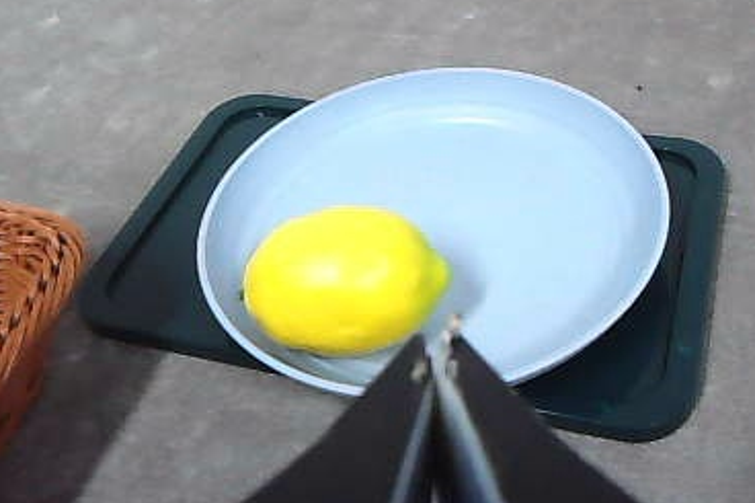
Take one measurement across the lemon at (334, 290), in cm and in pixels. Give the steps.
True span ≈ 6.5 cm
Endpoints: (281, 344), (404, 221)
Span in pixels = √((404 - 281)² + (344 - 221)²) = 174 px
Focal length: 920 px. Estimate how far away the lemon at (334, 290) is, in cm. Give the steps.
Distance from the camera = focal length × true span / span in pixels = 920 × 6.5 / 174 = 34.4 cm
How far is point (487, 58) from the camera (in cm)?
52.4
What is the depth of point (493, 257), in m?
0.397
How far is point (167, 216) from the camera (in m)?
0.450
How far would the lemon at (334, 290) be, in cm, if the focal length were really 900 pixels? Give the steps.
Distance from the camera = focal length × true span / span in pixels = 900 × 6.5 / 174 = 33.6 cm
